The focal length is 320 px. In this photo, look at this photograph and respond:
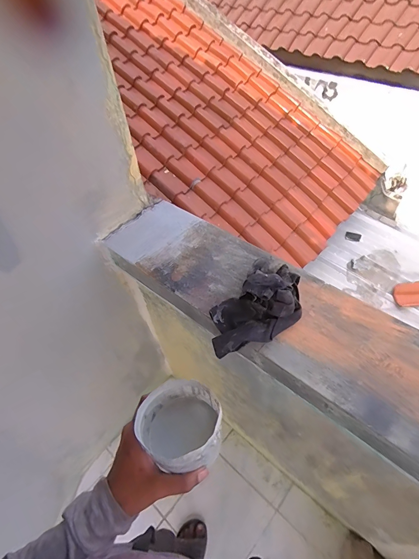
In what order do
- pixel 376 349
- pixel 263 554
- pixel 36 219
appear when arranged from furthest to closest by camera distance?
pixel 263 554
pixel 36 219
pixel 376 349

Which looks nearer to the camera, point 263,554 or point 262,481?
point 263,554

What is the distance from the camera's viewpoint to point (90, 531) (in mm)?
343

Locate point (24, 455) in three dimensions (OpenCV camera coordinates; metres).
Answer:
(-0.649, 0.617, 1.107)

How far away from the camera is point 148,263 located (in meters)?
0.752

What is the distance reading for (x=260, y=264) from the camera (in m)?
0.672

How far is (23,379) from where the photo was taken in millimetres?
1057

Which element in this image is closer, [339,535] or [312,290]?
[312,290]

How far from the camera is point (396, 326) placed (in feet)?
2.010

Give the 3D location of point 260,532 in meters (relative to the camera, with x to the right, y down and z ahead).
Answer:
(0.184, 0.913, 1.139)

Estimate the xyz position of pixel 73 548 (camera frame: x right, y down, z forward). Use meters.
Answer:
(-0.147, 0.288, 0.339)

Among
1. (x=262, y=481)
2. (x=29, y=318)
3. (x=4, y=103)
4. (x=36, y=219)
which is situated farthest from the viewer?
(x=262, y=481)

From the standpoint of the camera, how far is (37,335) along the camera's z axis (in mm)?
1002

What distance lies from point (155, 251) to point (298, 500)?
1.103 metres

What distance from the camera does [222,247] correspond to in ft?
2.536

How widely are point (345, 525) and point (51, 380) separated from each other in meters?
1.151

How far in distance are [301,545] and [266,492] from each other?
0.615 ft

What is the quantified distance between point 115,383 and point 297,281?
0.869 metres

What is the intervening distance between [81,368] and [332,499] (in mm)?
975

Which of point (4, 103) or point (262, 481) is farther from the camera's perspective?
point (262, 481)

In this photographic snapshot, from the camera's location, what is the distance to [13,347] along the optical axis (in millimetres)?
977

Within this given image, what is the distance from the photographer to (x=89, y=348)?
1126 millimetres

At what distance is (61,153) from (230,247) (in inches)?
15.97
